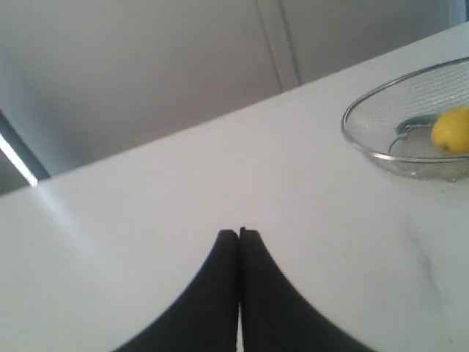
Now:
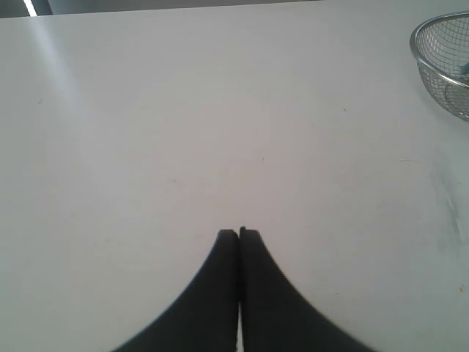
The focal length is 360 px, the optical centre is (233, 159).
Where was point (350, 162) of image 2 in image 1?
[329, 247]
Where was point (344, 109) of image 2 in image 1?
[312, 196]
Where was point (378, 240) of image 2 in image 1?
[371, 319]
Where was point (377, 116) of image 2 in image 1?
[340, 195]
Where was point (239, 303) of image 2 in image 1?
on the gripper
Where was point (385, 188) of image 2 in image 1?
[364, 264]
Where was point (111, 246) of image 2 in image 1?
out of view
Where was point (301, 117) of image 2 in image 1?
[278, 215]
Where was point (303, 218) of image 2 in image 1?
hidden
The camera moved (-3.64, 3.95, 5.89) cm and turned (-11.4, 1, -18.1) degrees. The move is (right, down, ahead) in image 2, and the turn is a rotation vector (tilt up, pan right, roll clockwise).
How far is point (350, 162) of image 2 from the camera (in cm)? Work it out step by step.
Same point in image 1: (329, 247)
Lens distortion: small
With the camera's turn undone = (329, 247) rotated by (11.4, -1, 18.1) degrees = (299, 198)
Shift in x = 299 - 350 = -51 px
Pixels from centre = 299 - 233 = 66 px
Depth = (focal length · move right - pixels from centre · move ahead) / shift = (360 · (-3.64) - 66 · 5.89) / (-51) = (-1310.4 - 388.74) / (-51) = -1699.14 / (-51) = 33.3 cm
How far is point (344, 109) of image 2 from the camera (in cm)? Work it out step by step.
Same point in image 1: (312, 196)
Lens distortion: small
With the camera's turn undone = (312, 196) rotated by (11.4, -1, 18.1) degrees = (301, 147)
Shift in x = 301 - 344 = -43 px
Pixels from centre = 301 - 233 = 68 px
Depth = (focal length · move right - pixels from centre · move ahead) / shift = (360 · (-3.64) - 68 · 5.89) / (-43) = (-1310.4 - 400.52) / (-43) = -1710.92 / (-43) = 39.8 cm
